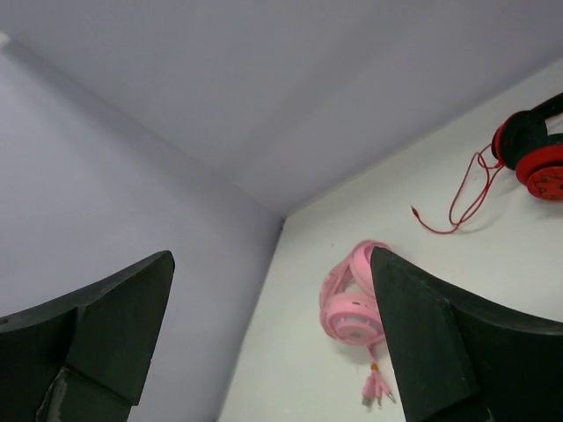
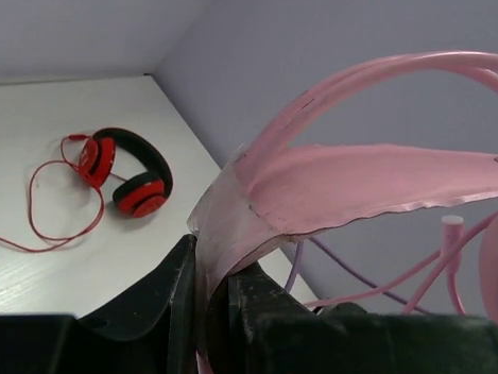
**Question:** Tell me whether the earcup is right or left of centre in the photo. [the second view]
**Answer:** Left.

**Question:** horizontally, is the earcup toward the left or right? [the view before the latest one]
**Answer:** Right.

